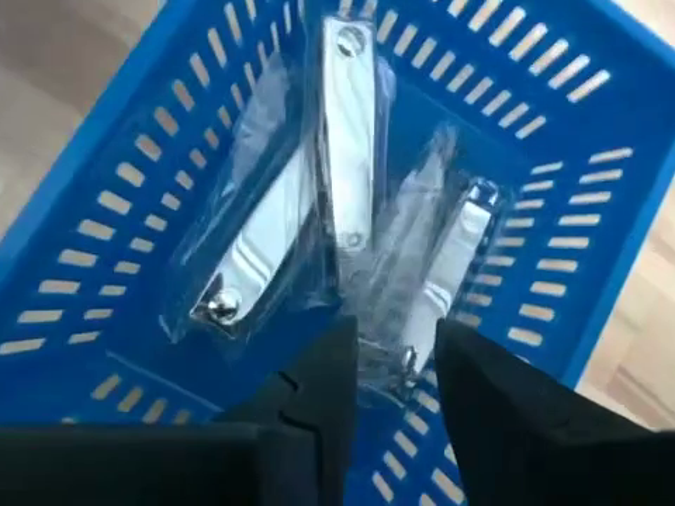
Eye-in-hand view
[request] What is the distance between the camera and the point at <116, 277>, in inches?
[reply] 4.6
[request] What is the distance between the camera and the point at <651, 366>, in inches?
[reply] 6.5
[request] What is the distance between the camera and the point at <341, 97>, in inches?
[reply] 5.1
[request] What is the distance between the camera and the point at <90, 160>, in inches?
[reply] 3.4
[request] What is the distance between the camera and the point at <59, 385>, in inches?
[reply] 4.4
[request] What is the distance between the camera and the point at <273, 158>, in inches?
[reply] 5.3
